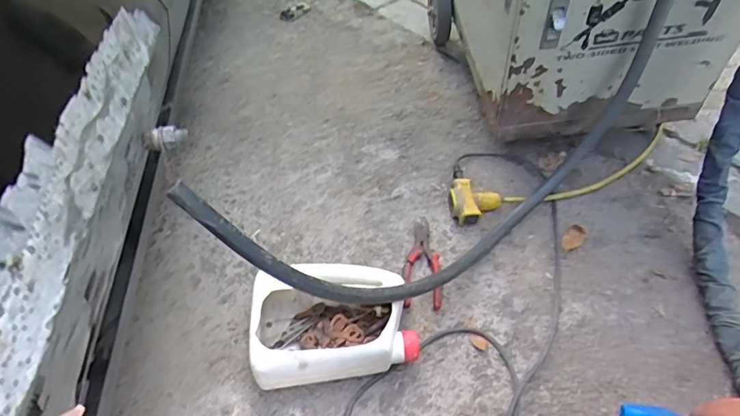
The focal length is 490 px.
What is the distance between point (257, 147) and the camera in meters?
1.043

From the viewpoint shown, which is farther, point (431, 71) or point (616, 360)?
point (431, 71)

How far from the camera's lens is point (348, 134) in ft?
3.460

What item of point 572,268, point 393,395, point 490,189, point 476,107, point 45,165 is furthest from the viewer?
point 476,107

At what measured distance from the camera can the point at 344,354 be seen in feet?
2.155

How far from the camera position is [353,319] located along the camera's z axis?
74.6 centimetres

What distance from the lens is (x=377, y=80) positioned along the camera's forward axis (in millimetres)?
1179

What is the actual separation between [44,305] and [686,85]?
0.955 m

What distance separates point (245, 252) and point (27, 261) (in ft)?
0.855

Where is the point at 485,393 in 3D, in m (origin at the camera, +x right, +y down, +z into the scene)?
(0.164, 0.261, 0.697)

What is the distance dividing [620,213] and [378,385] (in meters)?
0.538

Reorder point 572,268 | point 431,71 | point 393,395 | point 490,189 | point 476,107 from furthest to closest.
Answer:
1. point 431,71
2. point 476,107
3. point 490,189
4. point 572,268
5. point 393,395

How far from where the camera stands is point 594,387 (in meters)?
0.698

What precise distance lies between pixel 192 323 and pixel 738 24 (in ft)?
3.171

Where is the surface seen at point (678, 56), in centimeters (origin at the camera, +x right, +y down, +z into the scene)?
(49.4, -24.2, 79.0)

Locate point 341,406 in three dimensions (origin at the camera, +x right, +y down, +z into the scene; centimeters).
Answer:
(-4.0, 27.6, 68.9)

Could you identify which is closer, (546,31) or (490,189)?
(546,31)

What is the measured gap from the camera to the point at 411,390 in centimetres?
70.4

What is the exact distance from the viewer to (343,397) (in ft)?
2.289

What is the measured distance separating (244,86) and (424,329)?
0.731m

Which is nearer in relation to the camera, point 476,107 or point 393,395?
point 393,395

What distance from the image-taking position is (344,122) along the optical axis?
42.53 inches

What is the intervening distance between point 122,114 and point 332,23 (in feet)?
3.343
